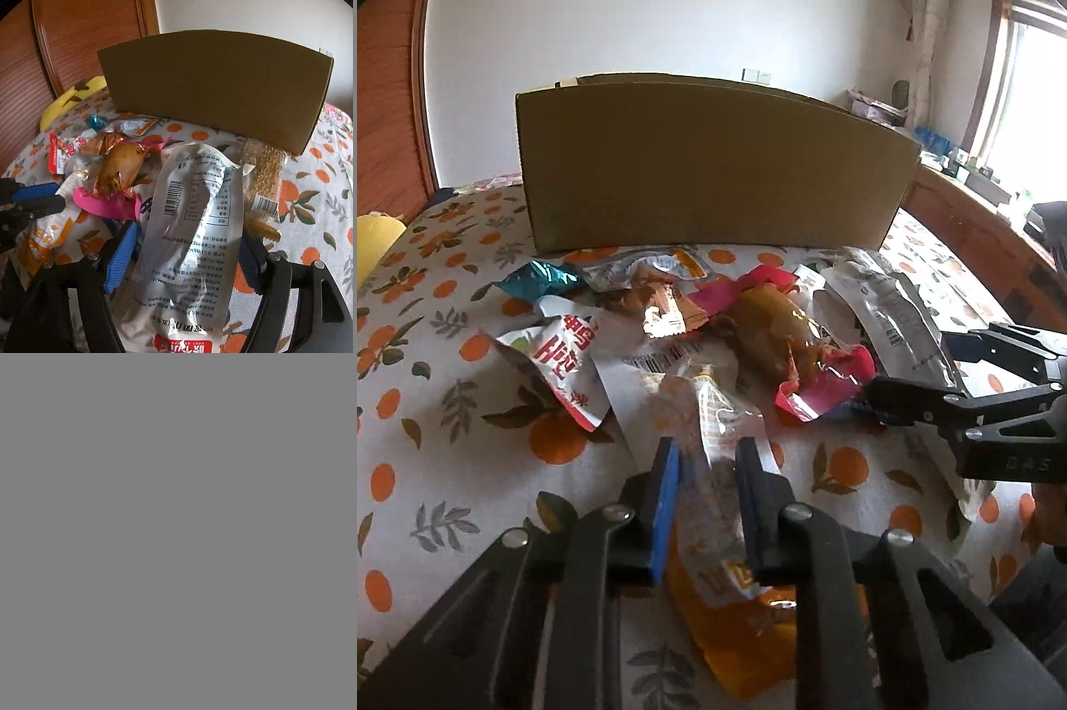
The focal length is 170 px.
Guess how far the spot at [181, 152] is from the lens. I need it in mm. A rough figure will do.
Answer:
130 mm.
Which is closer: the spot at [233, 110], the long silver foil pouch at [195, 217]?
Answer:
The long silver foil pouch at [195, 217].
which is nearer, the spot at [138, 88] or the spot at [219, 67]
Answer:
The spot at [219, 67].
